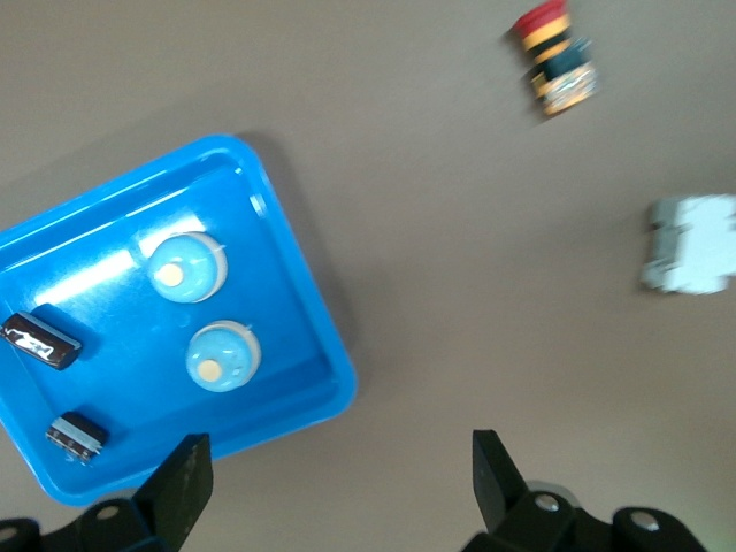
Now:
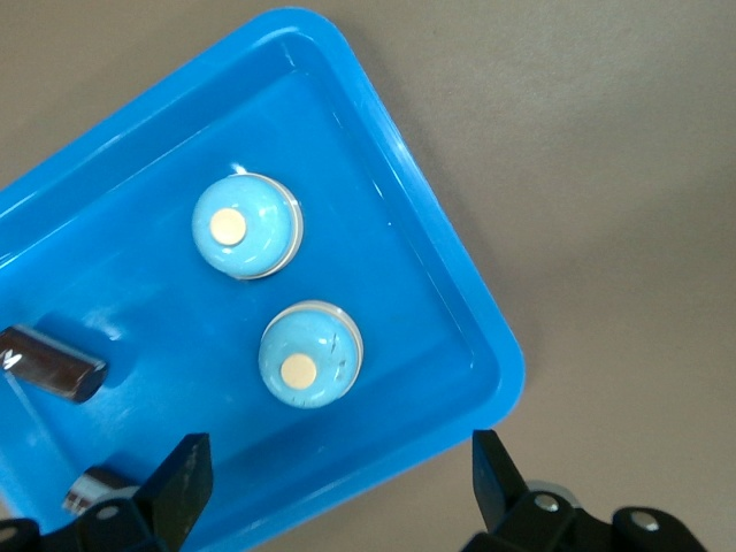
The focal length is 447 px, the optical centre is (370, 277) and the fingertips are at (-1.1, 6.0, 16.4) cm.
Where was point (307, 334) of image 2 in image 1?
[217, 347]
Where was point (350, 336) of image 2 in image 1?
[248, 349]
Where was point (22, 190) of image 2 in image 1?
[26, 229]
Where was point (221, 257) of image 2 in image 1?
[165, 291]
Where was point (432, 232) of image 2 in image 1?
[303, 292]
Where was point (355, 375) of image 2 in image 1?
[250, 374]
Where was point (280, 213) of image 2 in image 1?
[208, 262]
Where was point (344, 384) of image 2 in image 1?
[240, 380]
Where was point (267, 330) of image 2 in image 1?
[193, 339]
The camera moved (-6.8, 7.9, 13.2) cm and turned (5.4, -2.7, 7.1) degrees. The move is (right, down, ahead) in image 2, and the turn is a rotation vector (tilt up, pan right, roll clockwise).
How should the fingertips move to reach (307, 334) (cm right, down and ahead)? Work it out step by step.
In image 1: (217, 347)
Lens distortion: small
Corrected for the turn = (217, 347) rotated by (-5.4, 2.7, -7.1) degrees = (250, 407)
Shift in y = 407 - 334 = 73 px
Pixels from centre = 407 - 277 = 130 px
Depth = (focal length · move down - pixels from centre · move ahead) / shift = (447 · 7.9 - 130 · 13.2) / 73 = (3531.3 - 1716) / 73 = 1815.3 / 73 = 24.9 cm
Right of the camera = (x - centre x) · depth / focal length = (307 - 370) · 24.9 / 447 = -3.5 cm
Down from the camera = (y - centre y) · depth / focal length = (334 - 277) · 24.9 / 447 = 3.2 cm
Offset = (right, down, depth) - fingertips = (-3.5, 3.2, 24.9) - (-1.1, 6.0, 16.4) = (-2.4, -2.8, 8.5) cm
Is that point where the fingertips would close? no
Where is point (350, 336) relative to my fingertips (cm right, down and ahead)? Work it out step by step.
In image 1: (248, 349)
Lens distortion: small
Corrected for the turn = (248, 349) rotated by (-5.4, 2.7, -7.1) degrees = (280, 405)
Shift in x = 280 - 350 = -70 px
Pixels from centre = 280 - 370 = -90 px
Depth = (focal length · move right - pixels from centre · move ahead) / shift = (447 · (-6.8) - (-90) · 13.2) / (-70) = (-3039.6 - (-1188)) / (-70) = -1851.6 / (-70) = 26.5 cm
Right of the camera = (x - centre x) · depth / focal length = (350 - 370) · 26.5 / 447 = -1.2 cm
Down from the camera = (y - centre y) · depth / focal length = (336 - 277) · 26.5 / 447 = 3.5 cm
Offset = (right, down, depth) - fingertips = (-1.2, 3.5, 26.5) - (-1.1, 6.0, 16.4) = (-0.1, -2.5, 10.1) cm
Is that point where the fingertips would close? no
